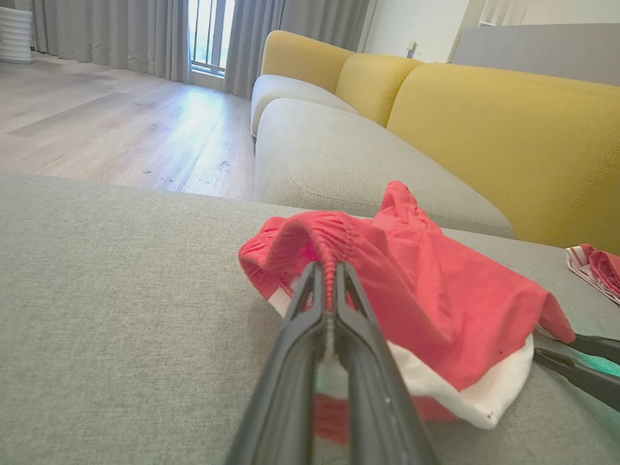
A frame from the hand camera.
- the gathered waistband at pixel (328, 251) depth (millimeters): 109
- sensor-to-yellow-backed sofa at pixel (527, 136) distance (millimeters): 774
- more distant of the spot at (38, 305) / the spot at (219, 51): spot at (219, 51)
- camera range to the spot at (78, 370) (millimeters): 157
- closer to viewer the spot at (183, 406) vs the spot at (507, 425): spot at (183, 406)
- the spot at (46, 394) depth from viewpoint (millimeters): 143
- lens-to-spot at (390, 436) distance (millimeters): 52
